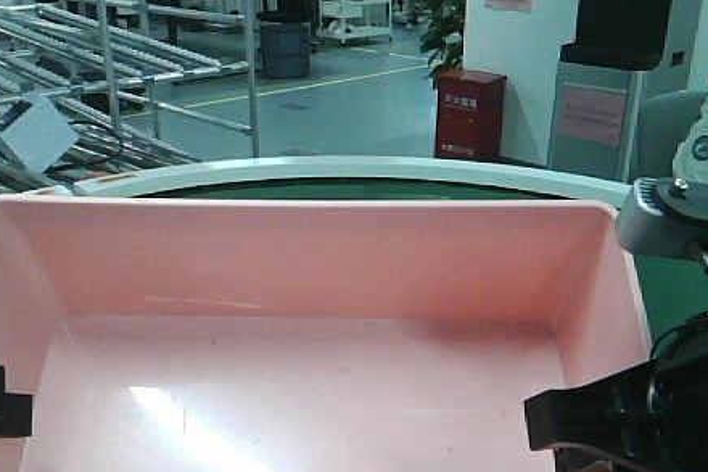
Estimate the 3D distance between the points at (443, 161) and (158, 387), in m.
1.370
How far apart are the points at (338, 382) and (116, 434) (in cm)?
12.5
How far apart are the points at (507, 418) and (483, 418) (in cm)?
1.3
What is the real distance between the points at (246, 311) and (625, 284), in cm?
21.5
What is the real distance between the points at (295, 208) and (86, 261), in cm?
12.3
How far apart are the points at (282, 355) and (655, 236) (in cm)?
22.7
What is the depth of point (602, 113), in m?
3.250
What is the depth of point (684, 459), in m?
0.306
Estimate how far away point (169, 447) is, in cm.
42.8
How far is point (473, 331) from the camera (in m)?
0.473
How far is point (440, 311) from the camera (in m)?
0.472
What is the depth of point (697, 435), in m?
0.300
